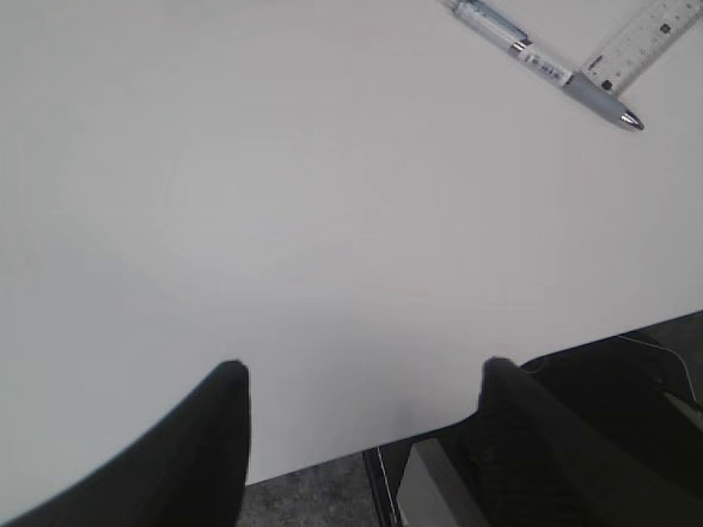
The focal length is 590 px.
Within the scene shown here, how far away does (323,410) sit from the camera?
1.167ft

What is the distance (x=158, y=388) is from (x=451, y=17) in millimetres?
289

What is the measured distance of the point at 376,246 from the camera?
1.181ft

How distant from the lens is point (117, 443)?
34.9 centimetres

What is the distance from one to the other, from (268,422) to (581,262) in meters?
0.214

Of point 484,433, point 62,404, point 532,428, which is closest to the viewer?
point 532,428

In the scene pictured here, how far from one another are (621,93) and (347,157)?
17.6cm

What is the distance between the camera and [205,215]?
356mm

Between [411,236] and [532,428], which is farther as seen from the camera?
[411,236]

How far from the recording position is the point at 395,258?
0.360 meters

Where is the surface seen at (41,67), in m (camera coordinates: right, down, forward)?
(-0.187, -0.119, 0.357)

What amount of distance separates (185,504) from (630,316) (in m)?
0.344

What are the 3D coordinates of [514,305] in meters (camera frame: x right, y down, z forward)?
(0.100, 0.026, 0.362)

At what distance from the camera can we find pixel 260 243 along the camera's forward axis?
1.172ft

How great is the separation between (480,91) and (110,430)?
302 millimetres

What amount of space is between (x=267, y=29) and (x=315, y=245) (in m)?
0.137

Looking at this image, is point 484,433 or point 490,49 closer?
point 484,433

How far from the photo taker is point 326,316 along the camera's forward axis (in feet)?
1.172

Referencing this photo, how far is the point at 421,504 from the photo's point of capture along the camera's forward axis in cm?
91.5

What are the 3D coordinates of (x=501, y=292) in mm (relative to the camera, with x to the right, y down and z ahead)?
(92, 18, 362)

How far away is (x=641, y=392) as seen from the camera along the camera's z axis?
0.865 m

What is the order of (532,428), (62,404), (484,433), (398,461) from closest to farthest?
(532,428)
(484,433)
(62,404)
(398,461)
